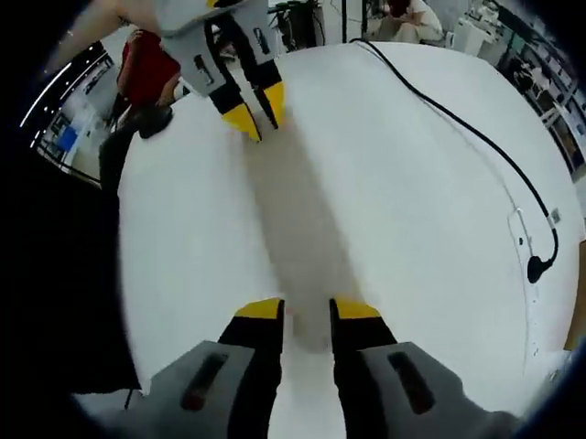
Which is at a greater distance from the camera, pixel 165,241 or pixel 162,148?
pixel 162,148

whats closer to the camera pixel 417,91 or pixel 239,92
pixel 239,92

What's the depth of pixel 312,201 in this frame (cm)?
around 18.0 cm

